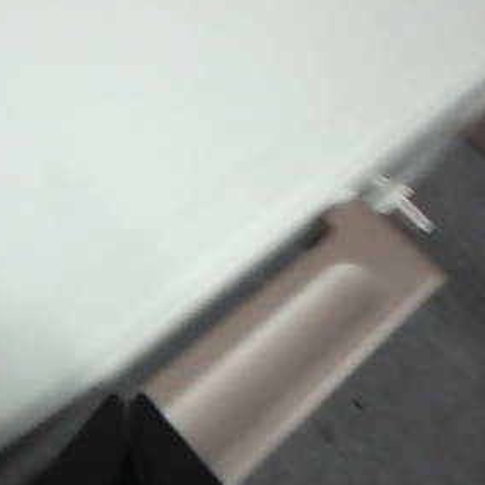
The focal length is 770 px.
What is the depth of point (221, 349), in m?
0.139
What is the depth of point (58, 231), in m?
0.134
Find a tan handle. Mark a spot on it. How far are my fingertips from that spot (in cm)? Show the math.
Where the fingertips would meet: pixel (135, 416), depth ≈ 12.3 cm
Tan handle: pixel (262, 369), depth ≈ 13.9 cm
Forward = object depth − fingertip depth = 13.9 − 12.3 = 1.6 cm
Right of the fingertips ≈ 2.3 cm
Down from the fingertips ≈ -0.4 cm
Straight-line distance = √(forward² + right² + down²) = √(1.6² + 2.3² + (-0.4)²) = 2.8 cm
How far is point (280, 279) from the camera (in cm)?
15.1
